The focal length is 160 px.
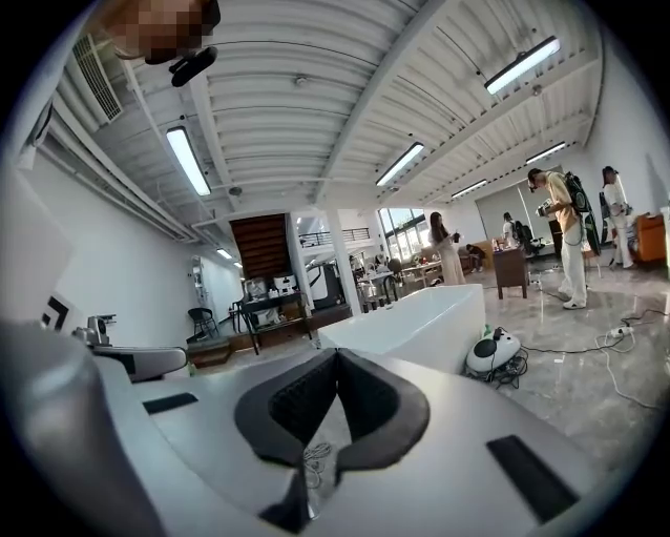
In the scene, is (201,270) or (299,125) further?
(201,270)

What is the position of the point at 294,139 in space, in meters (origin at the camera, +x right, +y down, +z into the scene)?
(-0.569, -1.806, 1.836)

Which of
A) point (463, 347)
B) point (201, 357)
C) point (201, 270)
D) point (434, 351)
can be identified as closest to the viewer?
point (434, 351)

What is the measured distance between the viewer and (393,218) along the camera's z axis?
15.987ft

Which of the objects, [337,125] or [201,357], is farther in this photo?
[201,357]

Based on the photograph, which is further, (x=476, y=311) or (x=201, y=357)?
(x=201, y=357)

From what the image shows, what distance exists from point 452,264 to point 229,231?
4.61 m

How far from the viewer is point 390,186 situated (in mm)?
3539

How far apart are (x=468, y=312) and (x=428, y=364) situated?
1.983 ft

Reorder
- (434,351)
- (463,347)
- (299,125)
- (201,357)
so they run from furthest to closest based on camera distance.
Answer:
(201,357) > (299,125) > (463,347) > (434,351)

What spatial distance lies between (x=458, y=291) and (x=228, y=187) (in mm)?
3242

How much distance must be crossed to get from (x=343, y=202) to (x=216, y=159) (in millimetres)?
2873

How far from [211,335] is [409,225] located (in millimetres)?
6189

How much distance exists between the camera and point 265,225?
12.391 ft

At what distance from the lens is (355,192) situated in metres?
3.83

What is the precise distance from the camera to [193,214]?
2.52 metres

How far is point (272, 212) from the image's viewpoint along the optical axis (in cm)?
332.7

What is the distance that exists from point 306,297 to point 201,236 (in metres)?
2.96

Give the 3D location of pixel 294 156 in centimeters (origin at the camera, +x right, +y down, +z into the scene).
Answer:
(-63.9, -176.9, 216.7)

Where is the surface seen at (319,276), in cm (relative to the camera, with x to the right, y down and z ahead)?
(-36.5, 20.3, 377.6)

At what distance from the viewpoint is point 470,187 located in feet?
11.30

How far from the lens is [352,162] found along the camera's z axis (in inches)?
102.08

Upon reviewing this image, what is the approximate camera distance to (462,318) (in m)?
0.96
